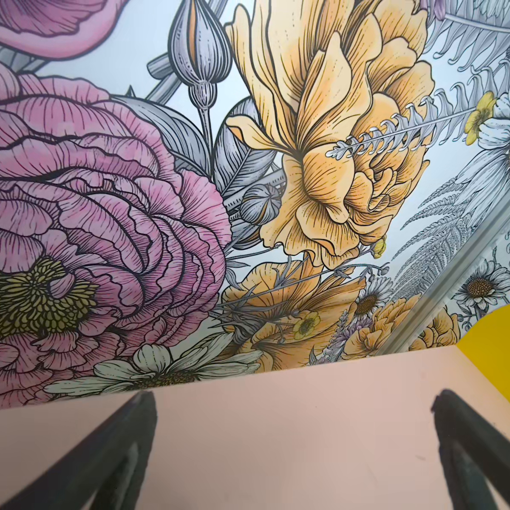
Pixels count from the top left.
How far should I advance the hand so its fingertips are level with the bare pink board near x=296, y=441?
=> ~3.4 cm
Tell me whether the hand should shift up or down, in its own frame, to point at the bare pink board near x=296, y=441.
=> down
